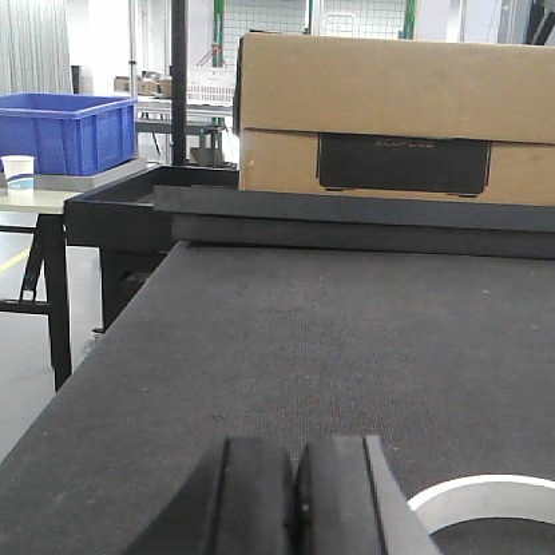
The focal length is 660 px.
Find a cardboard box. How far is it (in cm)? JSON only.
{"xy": [405, 121], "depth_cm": 91.4}
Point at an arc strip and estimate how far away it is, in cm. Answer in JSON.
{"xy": [512, 502], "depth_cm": 37.5}
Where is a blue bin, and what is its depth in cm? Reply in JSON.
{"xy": [46, 131], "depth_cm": 149.2}
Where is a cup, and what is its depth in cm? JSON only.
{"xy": [19, 173], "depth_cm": 142.1}
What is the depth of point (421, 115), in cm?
91.3
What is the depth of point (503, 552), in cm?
34.7
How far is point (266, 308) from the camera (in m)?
0.703
